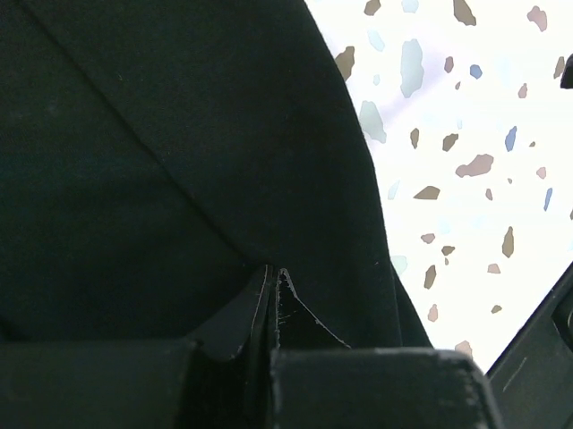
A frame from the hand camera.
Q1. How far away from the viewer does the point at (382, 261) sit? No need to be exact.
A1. 16 cm

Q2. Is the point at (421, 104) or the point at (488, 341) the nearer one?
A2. the point at (421, 104)

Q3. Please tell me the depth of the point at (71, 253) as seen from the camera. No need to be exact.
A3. 12 cm

